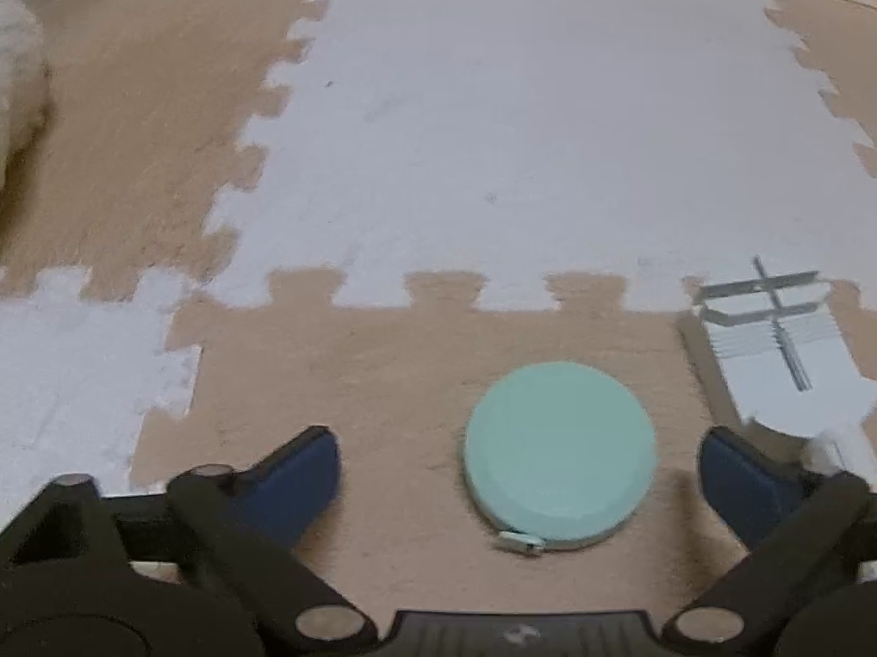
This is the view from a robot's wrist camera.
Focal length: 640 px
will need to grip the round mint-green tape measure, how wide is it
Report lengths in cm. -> 5.0cm
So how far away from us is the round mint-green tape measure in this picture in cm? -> 16.2cm
